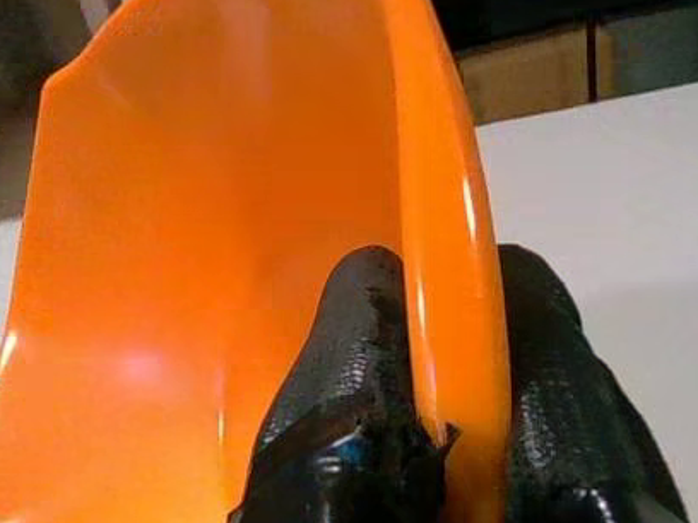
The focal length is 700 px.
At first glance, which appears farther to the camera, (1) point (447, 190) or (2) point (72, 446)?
(2) point (72, 446)

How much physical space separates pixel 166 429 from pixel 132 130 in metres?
0.09

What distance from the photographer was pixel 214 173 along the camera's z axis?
7.52 inches

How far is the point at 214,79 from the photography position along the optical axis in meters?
0.17

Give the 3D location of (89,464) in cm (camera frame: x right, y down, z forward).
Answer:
(-7.3, 5.7, 20.4)

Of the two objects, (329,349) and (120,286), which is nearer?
(329,349)

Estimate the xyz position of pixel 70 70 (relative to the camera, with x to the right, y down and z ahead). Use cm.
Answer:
(-7.3, -5.0, 18.3)

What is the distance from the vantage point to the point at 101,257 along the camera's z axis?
8.16 inches

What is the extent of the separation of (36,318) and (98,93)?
0.226 ft

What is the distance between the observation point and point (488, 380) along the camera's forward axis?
63 millimetres

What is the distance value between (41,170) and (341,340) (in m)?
0.16

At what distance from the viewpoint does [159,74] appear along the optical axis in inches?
6.98

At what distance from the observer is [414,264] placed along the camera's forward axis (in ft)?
0.22

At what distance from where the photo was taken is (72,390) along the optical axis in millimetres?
208

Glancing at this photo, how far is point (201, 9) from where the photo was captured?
6.09 inches

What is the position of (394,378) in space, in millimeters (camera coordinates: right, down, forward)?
(4, 11, 65)

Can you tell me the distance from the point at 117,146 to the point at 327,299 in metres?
0.14

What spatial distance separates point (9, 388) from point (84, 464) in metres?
0.03

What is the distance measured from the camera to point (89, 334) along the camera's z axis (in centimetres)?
21.1

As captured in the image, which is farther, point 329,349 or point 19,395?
point 19,395
